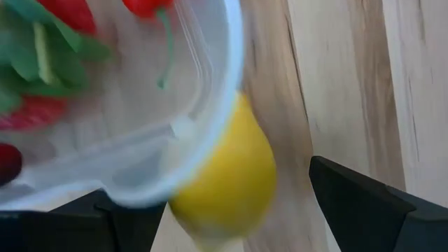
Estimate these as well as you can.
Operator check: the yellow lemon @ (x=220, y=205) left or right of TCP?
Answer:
Left.
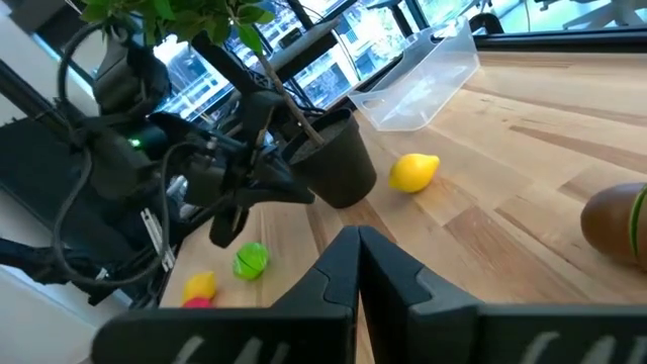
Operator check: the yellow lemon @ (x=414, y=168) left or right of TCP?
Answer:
Right.
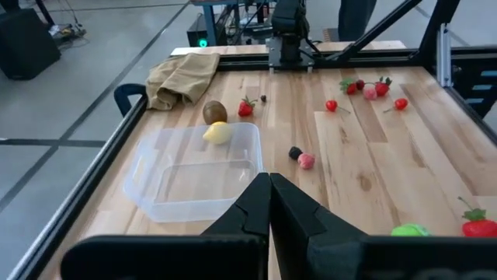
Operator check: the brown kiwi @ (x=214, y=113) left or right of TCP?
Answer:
Left.
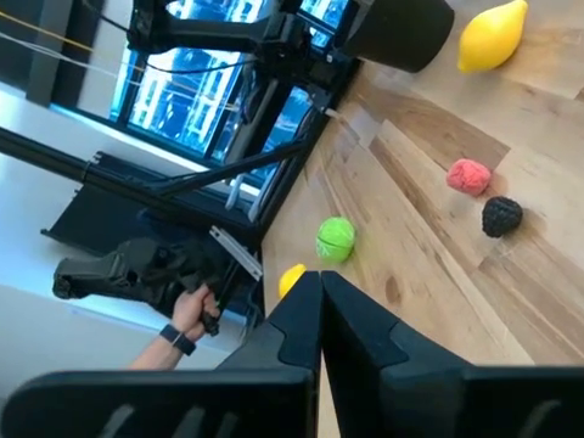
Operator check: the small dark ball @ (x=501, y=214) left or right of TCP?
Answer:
Right.
